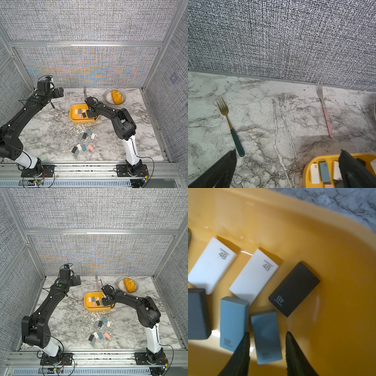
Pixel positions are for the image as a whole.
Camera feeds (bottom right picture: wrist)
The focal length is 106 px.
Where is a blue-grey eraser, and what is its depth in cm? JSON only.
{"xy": [266, 334], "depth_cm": 9.7}
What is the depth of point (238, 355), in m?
0.07
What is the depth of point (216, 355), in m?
0.11
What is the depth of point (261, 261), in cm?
9.3
